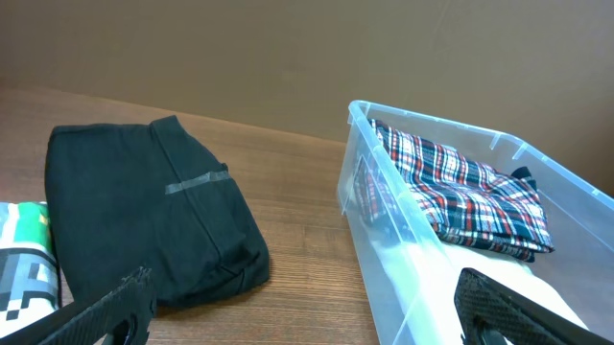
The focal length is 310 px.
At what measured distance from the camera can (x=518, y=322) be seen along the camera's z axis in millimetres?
68

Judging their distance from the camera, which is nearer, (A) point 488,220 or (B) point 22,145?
(A) point 488,220

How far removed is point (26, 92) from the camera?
51.2 centimetres

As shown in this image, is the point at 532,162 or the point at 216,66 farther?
the point at 216,66

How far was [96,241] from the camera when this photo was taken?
0.841 feet

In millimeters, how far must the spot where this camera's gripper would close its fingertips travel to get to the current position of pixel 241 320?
198

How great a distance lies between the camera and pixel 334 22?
0.52 meters

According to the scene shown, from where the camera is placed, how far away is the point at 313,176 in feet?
1.63

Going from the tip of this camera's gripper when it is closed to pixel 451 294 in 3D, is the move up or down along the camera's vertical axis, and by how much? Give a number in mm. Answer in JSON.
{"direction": "down", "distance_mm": 30}

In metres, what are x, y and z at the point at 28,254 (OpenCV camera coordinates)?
(-0.214, 0.062, 0.236)

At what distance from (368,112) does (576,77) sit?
487mm

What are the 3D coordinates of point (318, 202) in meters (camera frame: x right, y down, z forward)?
(0.014, 0.041, 0.439)

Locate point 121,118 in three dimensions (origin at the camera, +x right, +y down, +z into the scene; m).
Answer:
(-0.309, -0.091, 0.512)

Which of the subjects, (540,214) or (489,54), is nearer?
(540,214)

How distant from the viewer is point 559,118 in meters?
0.65

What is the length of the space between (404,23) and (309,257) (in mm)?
427

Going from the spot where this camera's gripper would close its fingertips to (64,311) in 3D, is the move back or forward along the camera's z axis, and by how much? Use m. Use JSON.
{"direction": "back", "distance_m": 0.030}

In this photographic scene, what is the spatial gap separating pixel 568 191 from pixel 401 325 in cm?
29.5

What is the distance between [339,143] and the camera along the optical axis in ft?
2.08

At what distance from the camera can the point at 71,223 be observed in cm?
26.6

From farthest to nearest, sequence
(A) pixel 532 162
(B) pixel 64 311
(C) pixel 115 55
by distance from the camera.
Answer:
(C) pixel 115 55 → (A) pixel 532 162 → (B) pixel 64 311

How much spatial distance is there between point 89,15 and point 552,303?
0.75 metres

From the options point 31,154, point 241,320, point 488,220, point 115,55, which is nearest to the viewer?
point 241,320

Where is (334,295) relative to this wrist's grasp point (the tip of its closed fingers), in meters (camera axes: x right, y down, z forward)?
(0.027, 0.088, 0.213)

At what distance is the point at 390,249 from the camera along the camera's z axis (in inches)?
10.42

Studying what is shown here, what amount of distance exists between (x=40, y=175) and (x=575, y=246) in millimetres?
617

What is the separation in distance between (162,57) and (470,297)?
22.97 inches
